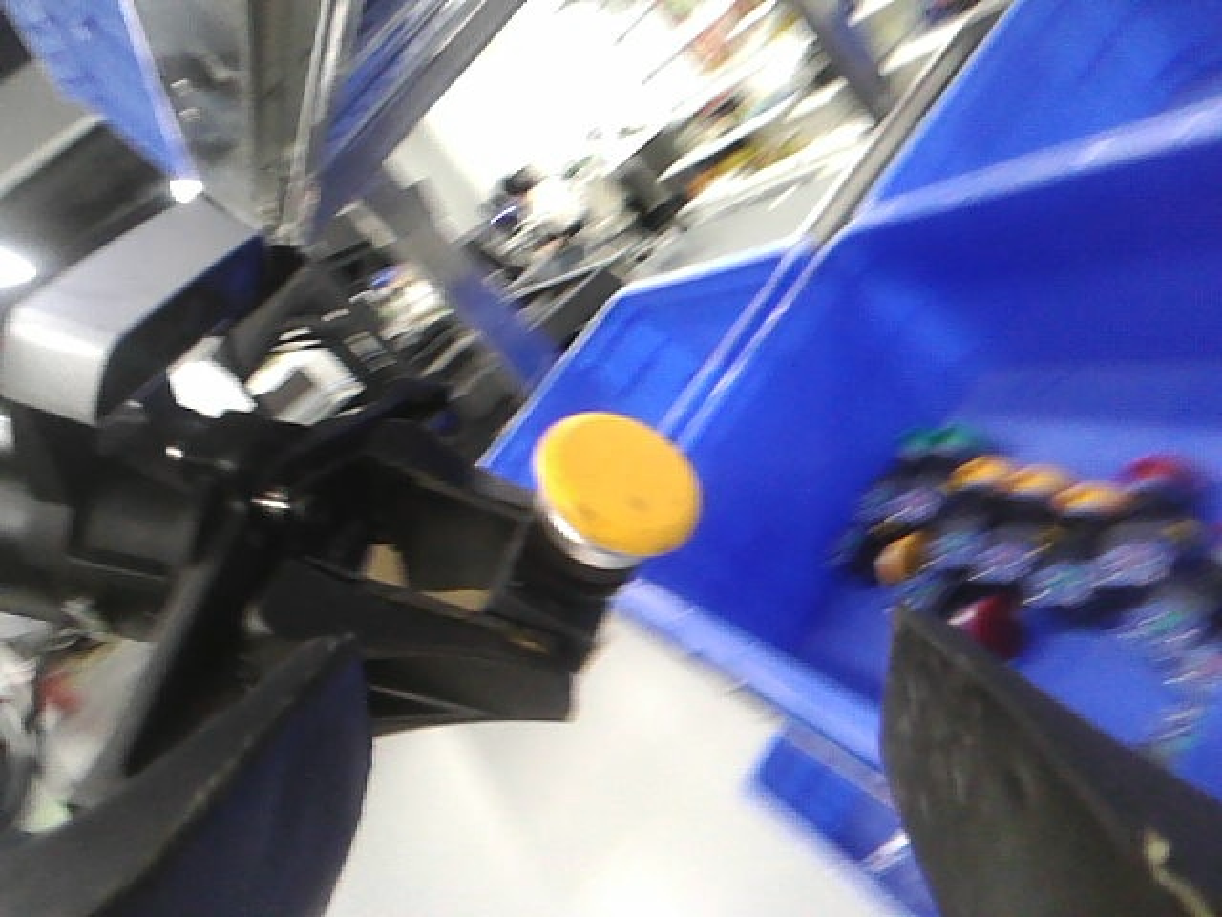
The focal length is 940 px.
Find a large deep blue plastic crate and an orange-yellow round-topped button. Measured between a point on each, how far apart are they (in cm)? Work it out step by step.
Large deep blue plastic crate: at (1066, 71), depth ≈ 73.5 cm
Orange-yellow round-topped button: at (613, 476), depth ≈ 19.9 cm
Gap in the image plane ≈ 45.9 cm
Depth gap = 73.5 − 19.9 = 53.6 cm
Total distance = √(gap in the image plane² + depth gap²) = √(45.9² + 53.6²) = 70.6 cm
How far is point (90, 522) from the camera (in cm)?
24.0
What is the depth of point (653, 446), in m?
0.209
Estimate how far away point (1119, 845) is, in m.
0.068
